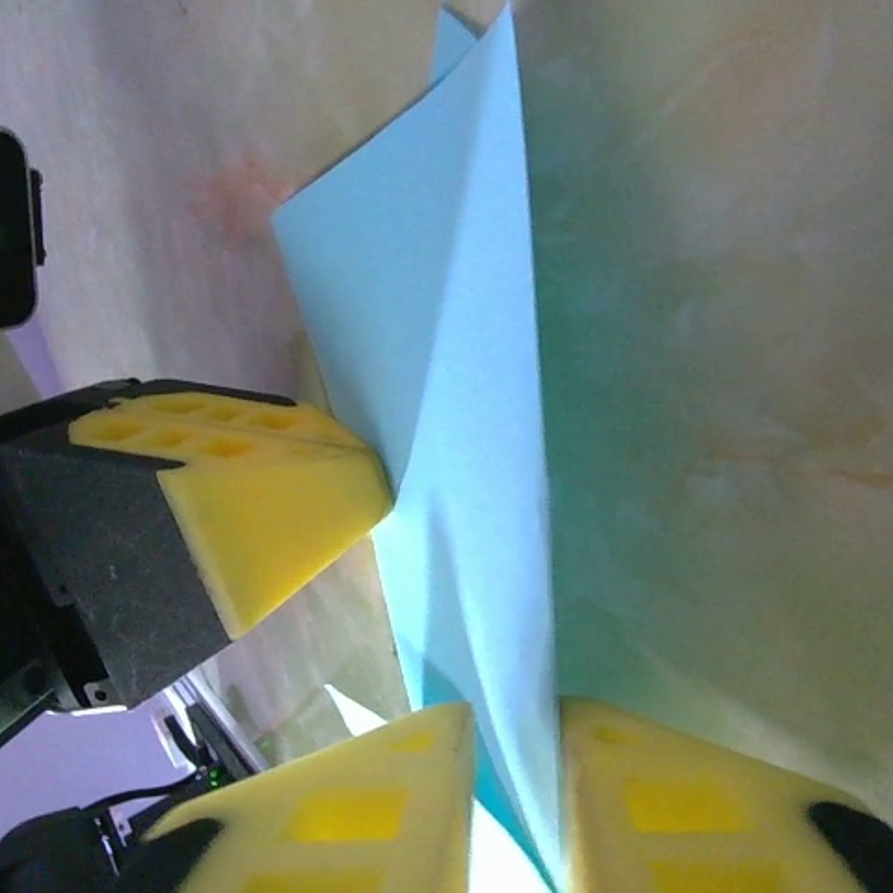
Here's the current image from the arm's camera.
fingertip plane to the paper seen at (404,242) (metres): 0.053
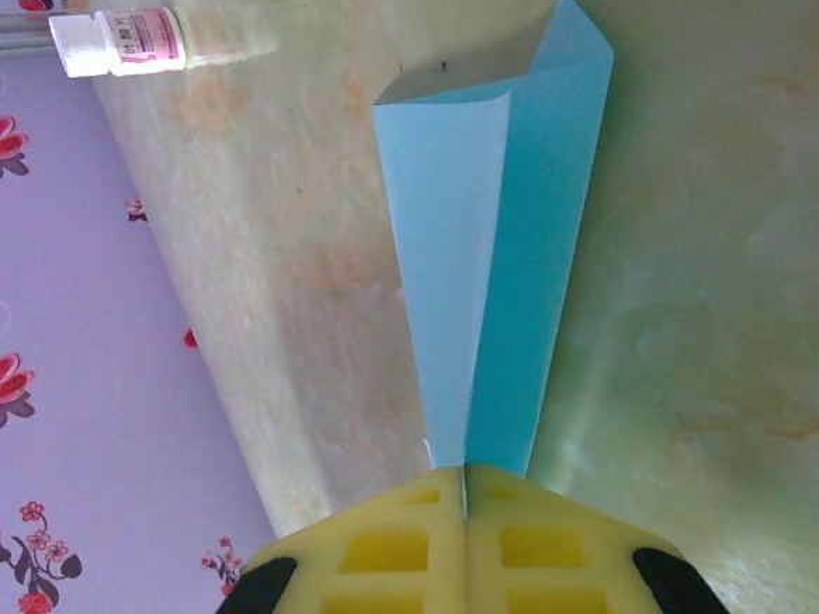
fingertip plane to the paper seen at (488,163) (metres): 0.027
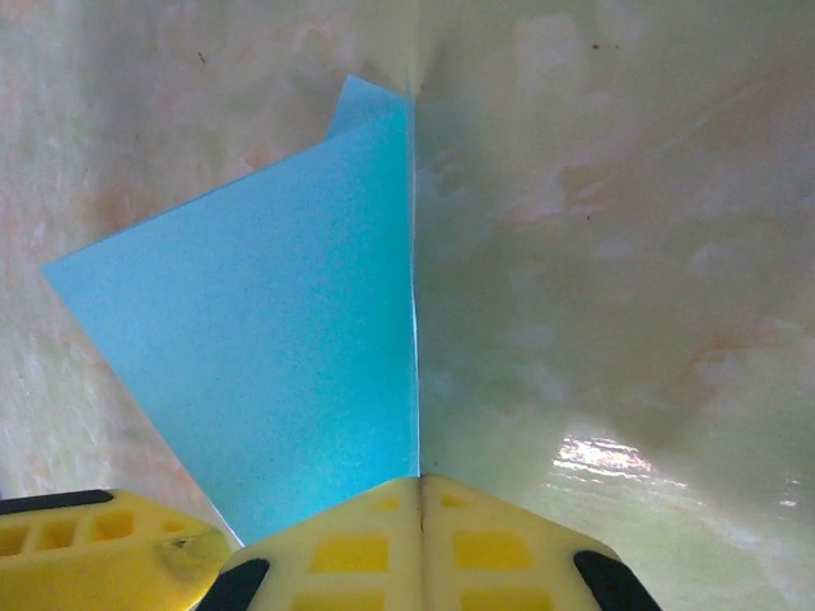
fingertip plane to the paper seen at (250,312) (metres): 0.035
